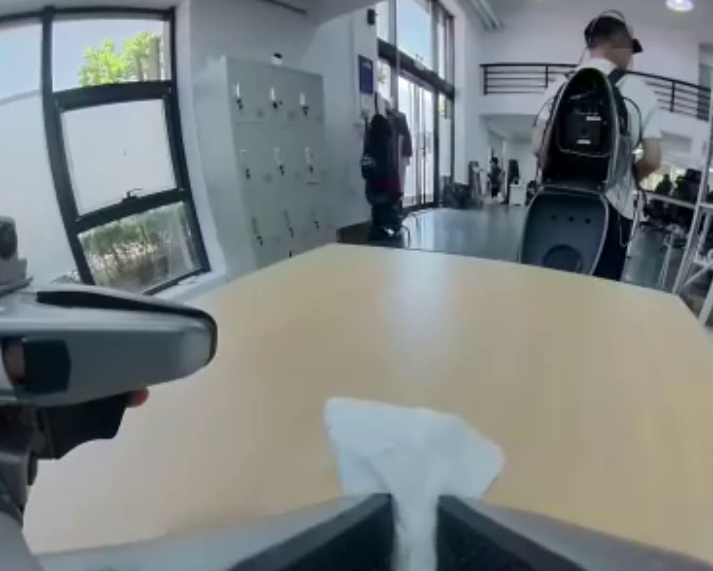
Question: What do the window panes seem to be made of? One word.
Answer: Glass

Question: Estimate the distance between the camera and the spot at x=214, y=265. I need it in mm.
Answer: The depth is 2446 mm.

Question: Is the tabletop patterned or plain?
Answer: The tabletop is a plain, light tan surface with a soft sheen of reflected light.

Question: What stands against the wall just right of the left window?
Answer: Grey lockers

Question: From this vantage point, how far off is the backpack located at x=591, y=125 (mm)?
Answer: 798 mm or so.

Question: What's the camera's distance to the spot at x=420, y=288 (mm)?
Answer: 566 mm from the camera.

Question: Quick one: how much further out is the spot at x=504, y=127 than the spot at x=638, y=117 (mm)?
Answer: Approximately 4226 mm.

